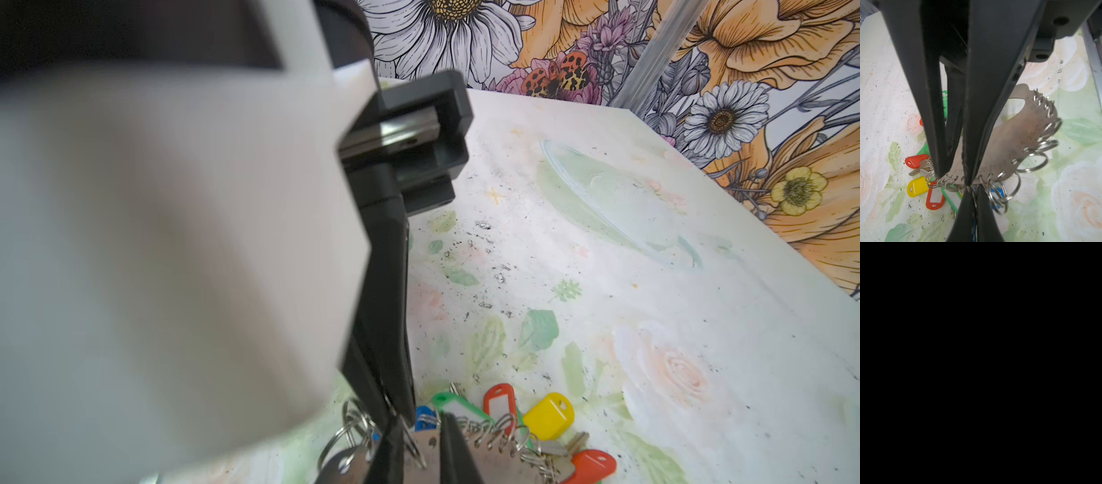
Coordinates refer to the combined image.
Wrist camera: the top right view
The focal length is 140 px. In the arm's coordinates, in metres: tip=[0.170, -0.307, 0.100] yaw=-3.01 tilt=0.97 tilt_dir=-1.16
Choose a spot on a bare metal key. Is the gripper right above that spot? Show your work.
Bare metal key: at (915, 172)
Where the gripper would land: (1000, 191)
Error right in the image ≈ -0.133 m
Error up in the image ≈ 0.025 m
Image right, in the arm's axes = (cos(yaw), sin(yaw)) = (cos(-3.01), sin(-3.01)) = (-0.991, -0.131)
Image up, in the arm's axes = (-sin(yaw), cos(yaw)) = (0.131, -0.991)
Move = error right × image right + error up × image up = -0.133 × (-0.991, -0.131) + 0.025 × (0.131, -0.991) = (0.135, -0.007) m
New position = tip + move = (0.170, -0.307) + (0.135, -0.007) = (0.305, -0.314) m
Length of the move = √(0.135² + (-0.007)²) = 0.135 m
Lined up (within 0.02 m)? 0.135 ≥ 0.02, so no
